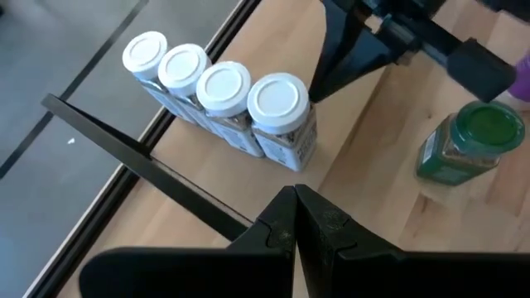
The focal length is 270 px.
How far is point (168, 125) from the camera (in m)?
0.371
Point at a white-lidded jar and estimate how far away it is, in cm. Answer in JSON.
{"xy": [225, 81], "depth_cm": 20.4}
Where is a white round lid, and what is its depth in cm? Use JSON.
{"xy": [278, 96], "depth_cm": 19.1}
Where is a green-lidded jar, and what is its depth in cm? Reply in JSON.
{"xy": [481, 132], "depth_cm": 19.7}
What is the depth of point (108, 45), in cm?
171.8
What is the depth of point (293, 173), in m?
0.280
